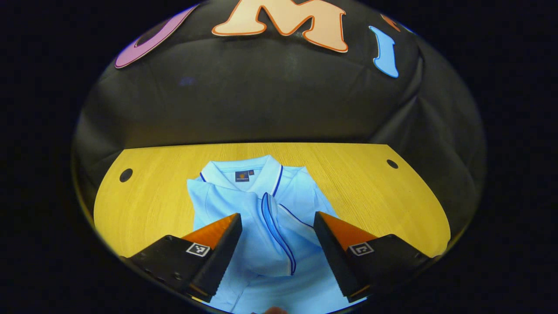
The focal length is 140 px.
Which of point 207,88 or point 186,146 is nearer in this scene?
point 207,88

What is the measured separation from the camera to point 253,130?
353 millimetres

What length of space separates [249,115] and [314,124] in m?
0.183

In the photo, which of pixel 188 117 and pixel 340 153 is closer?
pixel 188 117

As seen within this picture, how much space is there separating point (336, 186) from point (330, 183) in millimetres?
16

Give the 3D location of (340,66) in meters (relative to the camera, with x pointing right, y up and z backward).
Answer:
(0.161, 0.275, -0.255)

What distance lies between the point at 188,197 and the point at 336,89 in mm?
444

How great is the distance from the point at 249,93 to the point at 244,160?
0.586ft

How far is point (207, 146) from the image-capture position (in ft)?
1.131

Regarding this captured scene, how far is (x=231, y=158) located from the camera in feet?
1.060

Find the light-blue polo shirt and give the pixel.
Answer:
(244, 205)

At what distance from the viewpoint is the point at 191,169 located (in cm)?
26.6

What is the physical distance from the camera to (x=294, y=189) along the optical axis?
0.261 metres

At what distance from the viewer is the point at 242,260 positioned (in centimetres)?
13.1

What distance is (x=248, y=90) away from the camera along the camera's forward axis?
0.273 m

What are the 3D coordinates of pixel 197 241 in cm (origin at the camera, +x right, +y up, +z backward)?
(-6.2, -7.0, -7.5)

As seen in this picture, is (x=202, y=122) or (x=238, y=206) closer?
(x=238, y=206)

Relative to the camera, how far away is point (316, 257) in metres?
0.138
